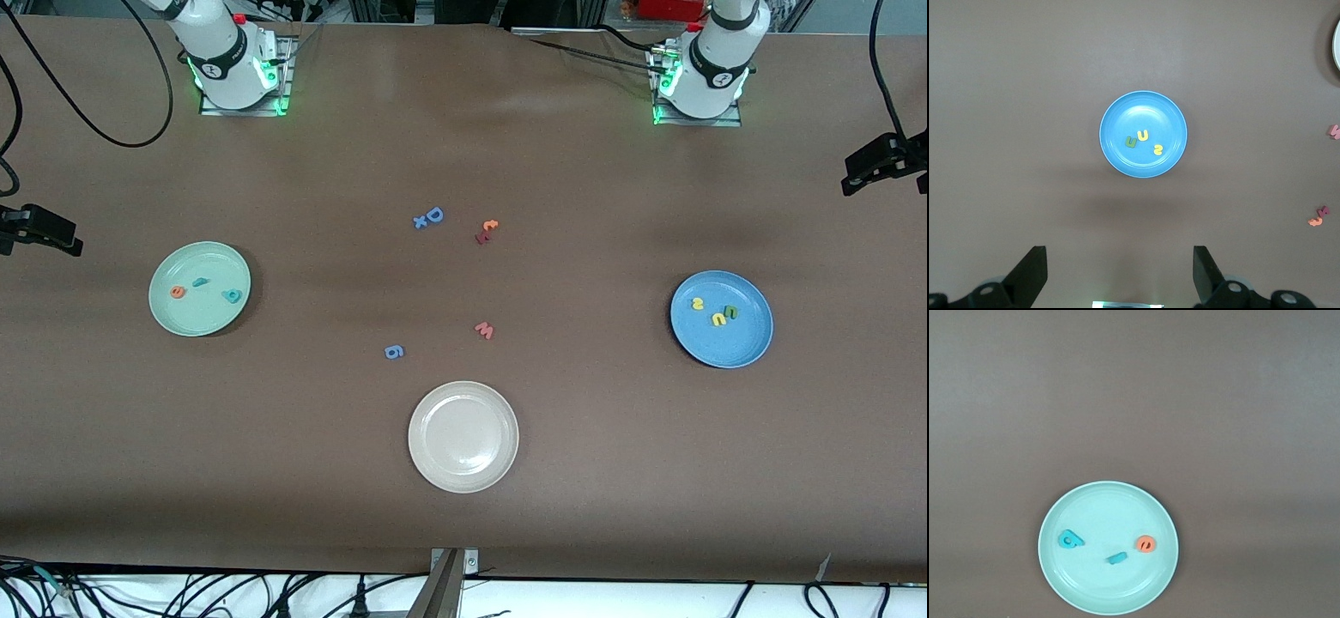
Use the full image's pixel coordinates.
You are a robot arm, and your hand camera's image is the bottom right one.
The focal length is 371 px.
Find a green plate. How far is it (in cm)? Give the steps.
Position in the image: (1107, 594)
Endpoints: (1038, 547), (1179, 547)
Size in the image = 1179 - 1038 = 141 px
Actual size ≈ 20.0 cm
Distance from the camera = focal length × actual size / size in the image = 371 × 20.0 / 141 = 52.6 cm
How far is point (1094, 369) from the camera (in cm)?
50.5
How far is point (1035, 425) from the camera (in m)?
0.522
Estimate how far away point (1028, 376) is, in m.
0.511
